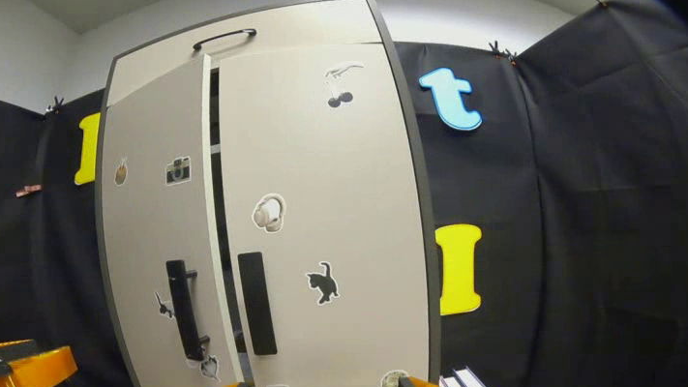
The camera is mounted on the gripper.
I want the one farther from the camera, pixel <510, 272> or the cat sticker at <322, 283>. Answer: Pixel <510, 272>
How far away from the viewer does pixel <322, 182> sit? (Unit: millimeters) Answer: 395 mm
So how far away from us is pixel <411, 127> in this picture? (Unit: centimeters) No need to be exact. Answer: 42 cm
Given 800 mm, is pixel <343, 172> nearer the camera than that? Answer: Yes
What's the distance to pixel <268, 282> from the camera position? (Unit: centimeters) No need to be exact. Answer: 37 cm
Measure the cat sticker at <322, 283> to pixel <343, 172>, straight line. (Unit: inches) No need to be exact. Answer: 6 in
